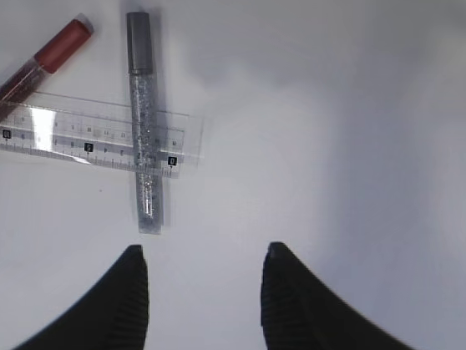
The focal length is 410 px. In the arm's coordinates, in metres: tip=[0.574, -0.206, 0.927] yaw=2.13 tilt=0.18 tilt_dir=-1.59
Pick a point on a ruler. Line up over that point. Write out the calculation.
Ruler: at (84, 131)
Where the gripper would land: (231, 142)
Offset right in the picture ≈ -0.085 m
Offset up in the picture ≈ 0.007 m
Picture right, in the arm's axes = (cos(yaw), sin(yaw)) = (cos(2.13), sin(2.13)) = (-0.531, 0.848)
Picture up, in the arm's axes = (-sin(yaw), cos(yaw)) = (-0.848, -0.531)
Move = offset right * picture right + offset up * picture up = -0.085 * (-0.531, 0.848) + 0.007 * (-0.848, -0.531) = (0.039, -0.076) m
Target = tip + move = (0.574, -0.206) + (0.039, -0.076) = (0.613, -0.282) m
Distance to move = sqrt(0.039^2 + (-0.076)^2) = 0.085 m
Already lined up (within 0.02 m)? 0.085 >= 0.02, so no
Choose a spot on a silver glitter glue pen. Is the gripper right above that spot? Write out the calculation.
Silver glitter glue pen: at (139, 26)
Where the gripper would land: (231, 142)
Offset right in the picture ≈ -0.053 m
Offset up in the picture ≈ 0.065 m
Picture right, in the arm's axes = (cos(yaw), sin(yaw)) = (cos(2.13), sin(2.13)) = (-0.531, 0.848)
Picture up, in the arm's axes = (-sin(yaw), cos(yaw)) = (-0.848, -0.531)
Move = offset right * picture right + offset up * picture up = -0.053 * (-0.531, 0.848) + 0.065 * (-0.848, -0.531) = (-0.027, -0.079) m
Target = tip + move = (0.574, -0.206) + (-0.027, -0.079) = (0.547, -0.285) m
Distance to move = sqrt((-0.027)^2 + (-0.079)^2) = 0.083 m
Lined up (within 0.02 m)? 0.083 >= 0.02, so no
